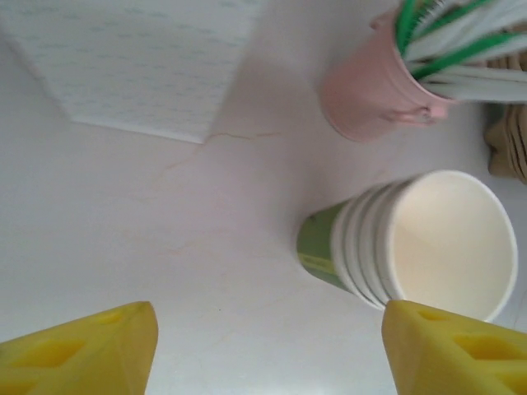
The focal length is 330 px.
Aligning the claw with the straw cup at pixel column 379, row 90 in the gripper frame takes 9.3 cm right and 3.5 cm up.
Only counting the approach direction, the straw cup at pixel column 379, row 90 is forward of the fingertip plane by 21.1 cm.
